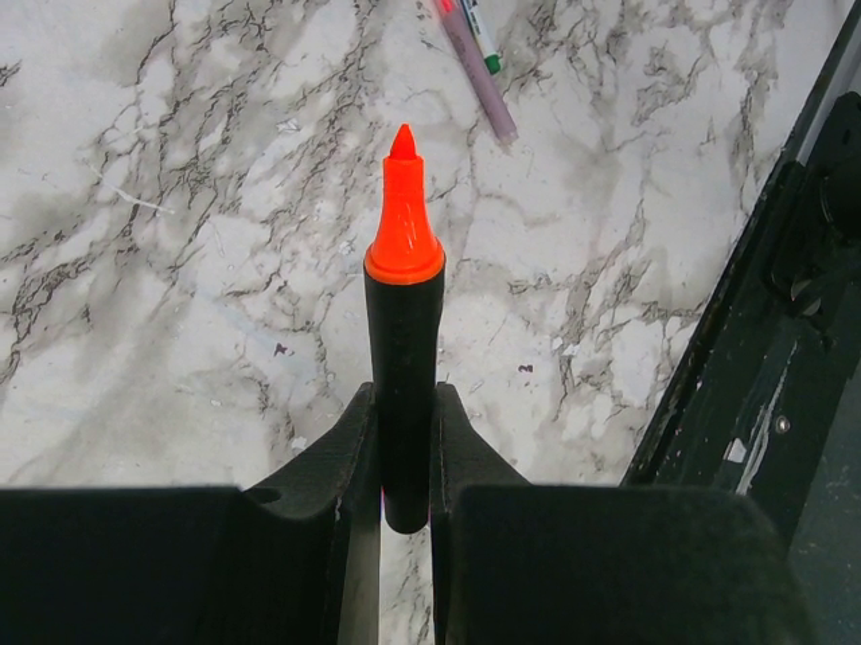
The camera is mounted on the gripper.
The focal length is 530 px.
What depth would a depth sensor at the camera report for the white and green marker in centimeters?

30.7 cm

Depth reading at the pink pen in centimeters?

30.2 cm

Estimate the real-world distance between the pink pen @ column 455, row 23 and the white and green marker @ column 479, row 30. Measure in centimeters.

1.5 cm

